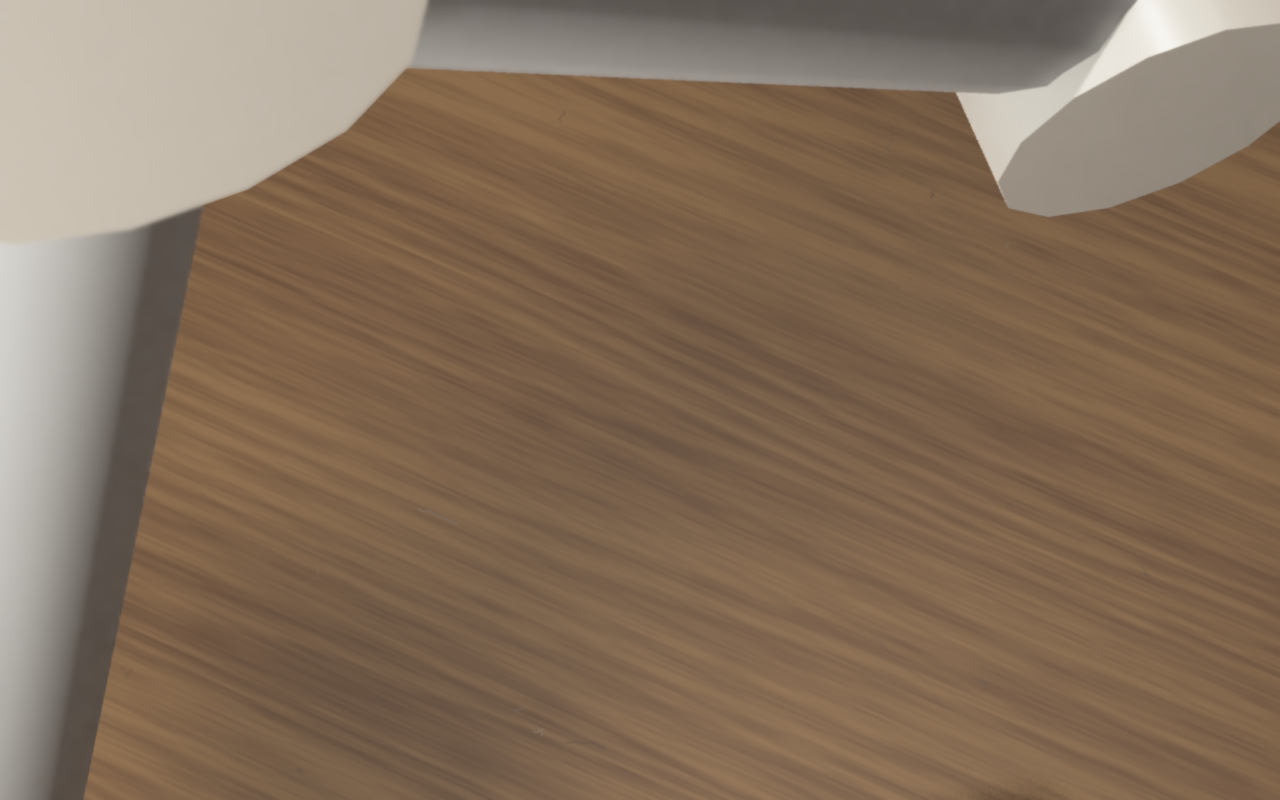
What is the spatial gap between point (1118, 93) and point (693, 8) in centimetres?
12.5

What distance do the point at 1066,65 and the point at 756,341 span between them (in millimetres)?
405

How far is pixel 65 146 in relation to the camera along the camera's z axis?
32.4 centimetres

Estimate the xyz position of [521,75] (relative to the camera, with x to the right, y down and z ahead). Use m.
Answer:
(-0.032, -0.087, 0.935)

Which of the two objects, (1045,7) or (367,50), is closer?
(367,50)

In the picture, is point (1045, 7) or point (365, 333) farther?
point (365, 333)

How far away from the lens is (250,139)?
337 millimetres

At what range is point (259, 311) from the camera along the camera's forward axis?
0.911 meters

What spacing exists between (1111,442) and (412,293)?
185 mm

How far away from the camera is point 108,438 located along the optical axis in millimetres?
415

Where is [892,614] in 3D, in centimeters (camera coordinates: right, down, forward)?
(6.3, 5.4, 88.0)

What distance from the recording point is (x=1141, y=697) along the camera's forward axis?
87.1 centimetres

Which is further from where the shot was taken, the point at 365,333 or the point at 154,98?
the point at 365,333

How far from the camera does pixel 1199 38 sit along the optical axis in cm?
50.3

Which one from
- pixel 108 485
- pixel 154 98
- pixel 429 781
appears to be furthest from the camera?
pixel 429 781

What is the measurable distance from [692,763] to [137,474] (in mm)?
441

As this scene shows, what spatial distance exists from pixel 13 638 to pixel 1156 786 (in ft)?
1.503

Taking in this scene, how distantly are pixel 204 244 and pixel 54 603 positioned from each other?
0.469 meters

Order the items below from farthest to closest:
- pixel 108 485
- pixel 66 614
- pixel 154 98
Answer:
pixel 66 614
pixel 108 485
pixel 154 98

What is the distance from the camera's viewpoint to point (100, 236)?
364 millimetres

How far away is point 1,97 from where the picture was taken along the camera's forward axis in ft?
1.023

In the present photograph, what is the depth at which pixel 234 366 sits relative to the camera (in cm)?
90.6

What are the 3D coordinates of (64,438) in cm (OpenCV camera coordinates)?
(-6.7, 0.4, 40.8)
